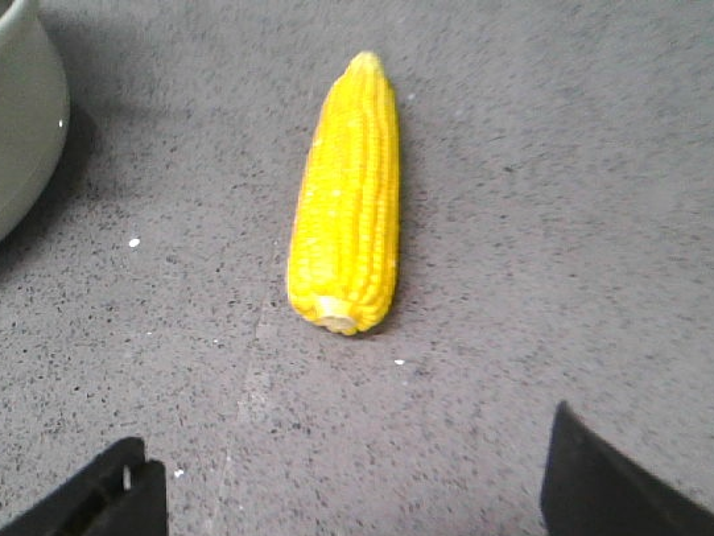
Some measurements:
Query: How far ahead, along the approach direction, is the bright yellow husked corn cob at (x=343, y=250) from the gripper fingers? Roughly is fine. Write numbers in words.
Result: Nineteen centimetres
